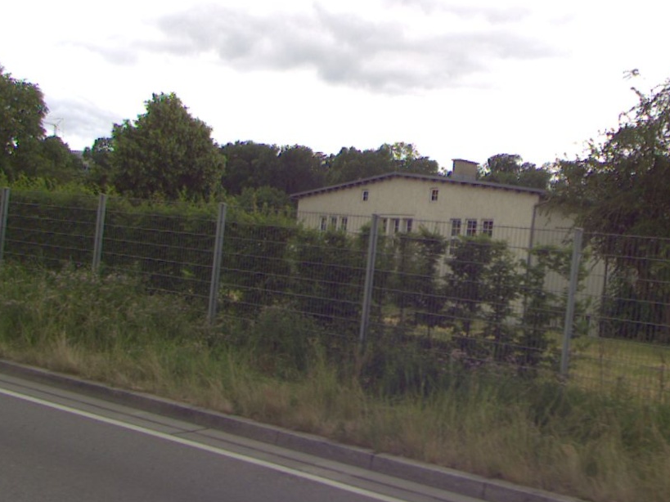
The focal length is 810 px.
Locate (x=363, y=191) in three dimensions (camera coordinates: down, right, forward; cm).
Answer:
(-319, 168, 4572)

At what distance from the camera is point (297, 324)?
10135 millimetres

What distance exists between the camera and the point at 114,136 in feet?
153

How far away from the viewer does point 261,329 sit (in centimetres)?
1025

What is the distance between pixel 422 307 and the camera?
9.05 m

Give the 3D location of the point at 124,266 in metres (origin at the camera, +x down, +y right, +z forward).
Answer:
(0.27, -3.51, 14.07)

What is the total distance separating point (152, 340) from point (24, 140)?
3810cm

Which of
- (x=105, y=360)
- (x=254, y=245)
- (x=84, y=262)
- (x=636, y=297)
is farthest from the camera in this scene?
(x=636, y=297)

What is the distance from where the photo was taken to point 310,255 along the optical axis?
11.5 m

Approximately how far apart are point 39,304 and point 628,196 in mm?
19368

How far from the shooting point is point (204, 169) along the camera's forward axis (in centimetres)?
4592

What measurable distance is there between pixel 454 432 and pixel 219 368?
10.6ft

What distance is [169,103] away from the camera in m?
48.0

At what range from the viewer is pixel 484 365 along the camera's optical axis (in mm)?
9888

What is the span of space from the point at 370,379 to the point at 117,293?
17.0 feet

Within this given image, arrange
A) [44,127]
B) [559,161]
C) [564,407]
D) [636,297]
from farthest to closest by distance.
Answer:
[44,127] → [559,161] → [636,297] → [564,407]

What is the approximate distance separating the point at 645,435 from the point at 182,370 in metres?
5.04

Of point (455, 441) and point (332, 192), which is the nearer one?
point (455, 441)

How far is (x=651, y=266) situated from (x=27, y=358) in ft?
70.3

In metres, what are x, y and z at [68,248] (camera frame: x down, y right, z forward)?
(-0.01, -4.69, 14.87)

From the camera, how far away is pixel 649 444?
6.80m

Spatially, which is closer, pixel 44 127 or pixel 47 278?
pixel 47 278

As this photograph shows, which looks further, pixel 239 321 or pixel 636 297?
pixel 636 297
